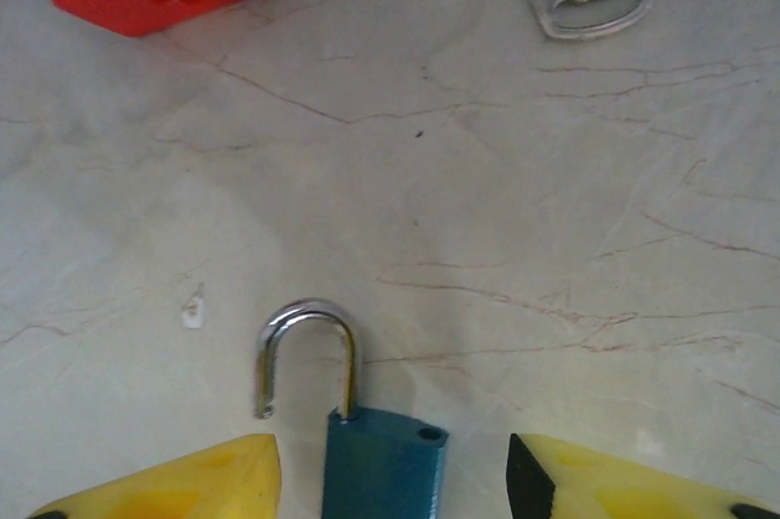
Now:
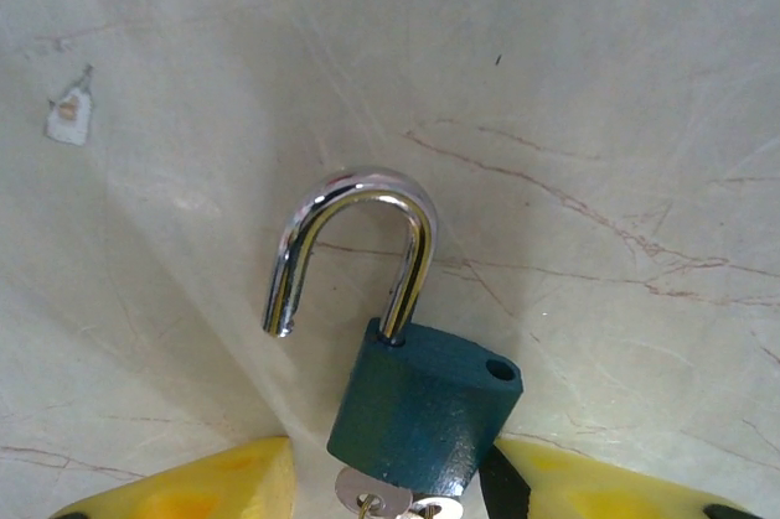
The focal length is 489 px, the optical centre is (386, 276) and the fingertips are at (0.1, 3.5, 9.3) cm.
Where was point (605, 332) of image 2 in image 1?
[570, 392]
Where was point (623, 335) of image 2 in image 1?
[585, 392]
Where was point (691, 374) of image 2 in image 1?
[665, 417]
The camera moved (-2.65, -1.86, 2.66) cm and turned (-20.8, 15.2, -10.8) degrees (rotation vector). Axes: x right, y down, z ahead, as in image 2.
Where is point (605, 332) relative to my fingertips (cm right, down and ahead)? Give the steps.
In image 1: (570, 392)
Lens distortion: small
Without the rotation = (570, 392) rotated by (20.8, -15.2, 10.8) degrees = (423, 229)
Disparity in x = 423 - 605 = -182 px
Pixels from centre = 423 - 386 = 37 px
Depth = (focal length * move right - pixels from centre * move ahead) / disparity = (489 * (-2.65) - 37 * 2.66) / (-182) = (-1295.85 - 98.42) / (-182) = -1394.27 / (-182) = 7.7 cm
Right of the camera = (x - centre x) * depth / focal length = (605 - 386) * 7.7 / 489 = 3.4 cm
Down from the camera = (y - centre y) * depth / focal length = (332 - 276) * 7.7 / 489 = 0.9 cm
Offset = (right, down, depth) - fingertips = (3.4, 0.9, 7.7) - (0.1, 3.5, 9.3) = (3.3, -2.6, -1.6) cm
Would closing now pinch that exact spot? no
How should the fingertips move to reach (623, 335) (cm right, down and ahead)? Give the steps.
In image 1: (585, 392)
Lens distortion: small
Without the rotation = (585, 392) rotated by (20.8, -15.2, 10.8) degrees = (435, 231)
Disparity in x = 435 - 623 = -188 px
Pixels from centre = 435 - 386 = 49 px
Depth = (focal length * move right - pixels from centre * move ahead) / disparity = (489 * (-2.65) - 49 * 2.66) / (-188) = (-1295.85 - 130.34) / (-188) = -1426.19 / (-188) = 7.6 cm
Right of the camera = (x - centre x) * depth / focal length = (623 - 386) * 7.6 / 489 = 3.7 cm
Down from the camera = (y - centre y) * depth / focal length = (335 - 276) * 7.6 / 489 = 0.9 cm
Offset = (right, down, depth) - fingertips = (3.7, 0.9, 7.6) - (0.1, 3.5, 9.3) = (3.6, -2.6, -1.7) cm
Would closing now pinch that exact spot? no
